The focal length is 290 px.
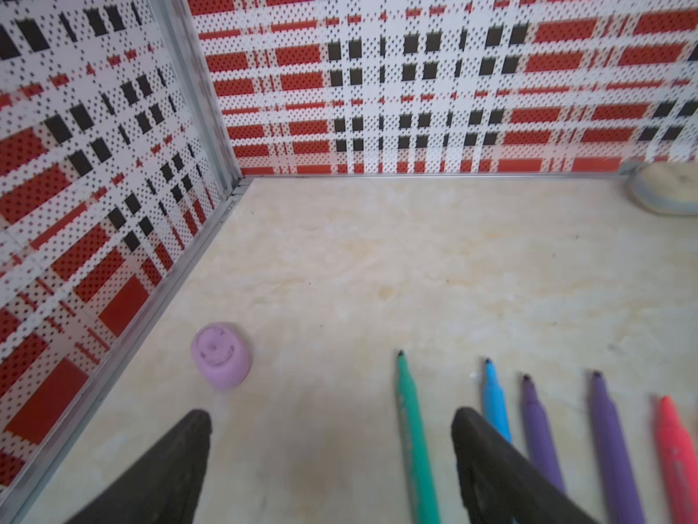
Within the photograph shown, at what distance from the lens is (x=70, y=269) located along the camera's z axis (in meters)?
0.28

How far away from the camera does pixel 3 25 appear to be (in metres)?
0.22

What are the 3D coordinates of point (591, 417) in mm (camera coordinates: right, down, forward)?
(178, 108, 232)

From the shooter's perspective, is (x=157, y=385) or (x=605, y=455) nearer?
(x=605, y=455)

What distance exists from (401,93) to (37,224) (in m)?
0.48

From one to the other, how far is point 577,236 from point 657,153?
0.28m

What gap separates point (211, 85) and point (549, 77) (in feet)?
1.67

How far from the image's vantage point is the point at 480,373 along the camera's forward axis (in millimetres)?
258

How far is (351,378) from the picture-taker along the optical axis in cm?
25.7

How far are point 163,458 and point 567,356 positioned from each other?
1.002 ft

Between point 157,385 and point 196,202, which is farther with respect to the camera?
point 196,202

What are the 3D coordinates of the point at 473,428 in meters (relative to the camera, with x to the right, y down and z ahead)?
(0.035, 0.044, 0.087)

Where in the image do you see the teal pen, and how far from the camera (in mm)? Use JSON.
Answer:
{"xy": [413, 431], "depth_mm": 219}

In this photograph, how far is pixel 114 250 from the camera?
1.096ft

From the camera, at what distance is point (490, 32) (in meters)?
0.41

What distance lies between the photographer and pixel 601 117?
47.2 cm

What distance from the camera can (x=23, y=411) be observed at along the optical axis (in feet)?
0.81

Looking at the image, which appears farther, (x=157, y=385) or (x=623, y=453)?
(x=157, y=385)
